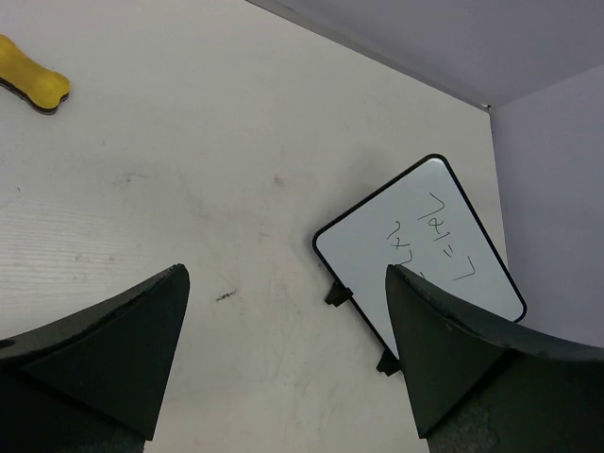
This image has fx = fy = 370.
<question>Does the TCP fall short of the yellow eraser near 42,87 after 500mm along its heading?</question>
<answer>no</answer>
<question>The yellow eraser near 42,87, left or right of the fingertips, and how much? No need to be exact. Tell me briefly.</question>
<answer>To be in line with the yellow eraser near 42,87, the fingertips should slide 0.24m left.</answer>
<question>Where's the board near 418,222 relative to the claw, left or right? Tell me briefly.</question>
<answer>The side of the gripper that the board near 418,222 is on is the right.</answer>
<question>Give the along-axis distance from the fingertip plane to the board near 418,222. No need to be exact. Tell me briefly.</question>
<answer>The remaining forward travel before the fingers are even with the board near 418,222 is 0.25m.</answer>
